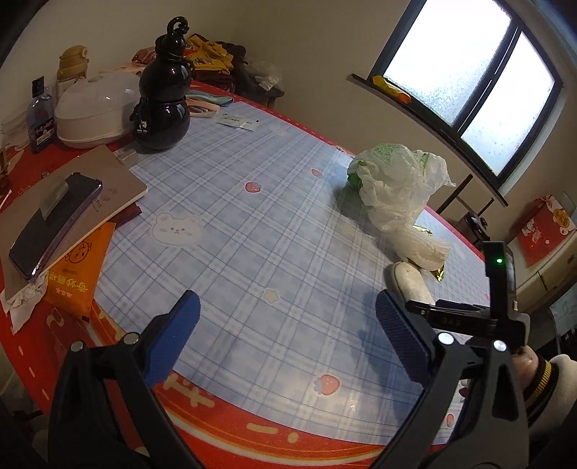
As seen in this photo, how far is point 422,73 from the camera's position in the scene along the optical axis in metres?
0.91

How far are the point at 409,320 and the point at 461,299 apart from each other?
1.513ft

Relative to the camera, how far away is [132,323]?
15.7cm

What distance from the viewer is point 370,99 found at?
1033mm

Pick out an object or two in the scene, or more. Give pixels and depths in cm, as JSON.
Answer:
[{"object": "glossy black gourd-shaped bottle", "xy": [164, 94], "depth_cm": 23.9}, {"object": "brown notebook", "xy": [114, 179], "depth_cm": 22.6}]

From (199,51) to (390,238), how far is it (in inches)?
39.96

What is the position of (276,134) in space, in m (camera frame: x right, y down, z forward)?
(-0.029, -0.233, 0.495)

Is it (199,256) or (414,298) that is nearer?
(199,256)

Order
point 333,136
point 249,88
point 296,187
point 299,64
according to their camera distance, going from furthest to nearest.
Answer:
point 333,136, point 299,64, point 249,88, point 296,187

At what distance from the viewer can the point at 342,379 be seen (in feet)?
0.65

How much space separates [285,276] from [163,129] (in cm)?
28.1

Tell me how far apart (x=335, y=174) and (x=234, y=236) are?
29.1cm

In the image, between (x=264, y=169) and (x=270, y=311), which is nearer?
(x=270, y=311)

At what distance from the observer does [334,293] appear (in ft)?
0.88

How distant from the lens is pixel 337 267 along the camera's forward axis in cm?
29.9

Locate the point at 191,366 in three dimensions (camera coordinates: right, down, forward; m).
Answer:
(-0.086, 0.119, 0.157)

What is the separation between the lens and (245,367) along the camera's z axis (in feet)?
0.58

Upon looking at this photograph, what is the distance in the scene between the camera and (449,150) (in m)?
1.08
